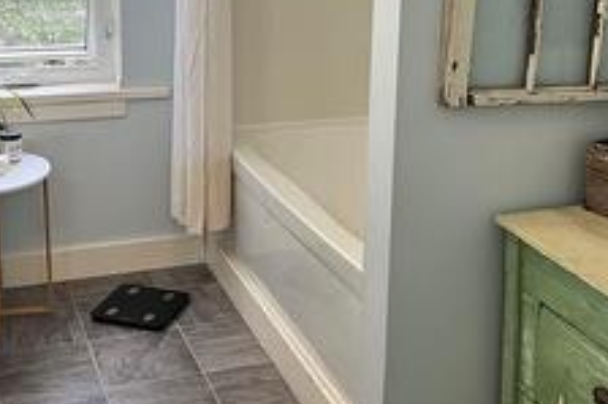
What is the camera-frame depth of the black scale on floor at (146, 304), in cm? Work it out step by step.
Opposite edges: (99, 301), (182, 314)
Physical size across the line of sight: about 28.4 cm
Size in the image = sqrt((182 - 99)^2 + (314 - 301)^2) = 84 px
Focal length: about 950 px
Depth = focal length * physical size / size in the image = 950 * 28.4 / 84 = 321.2 cm
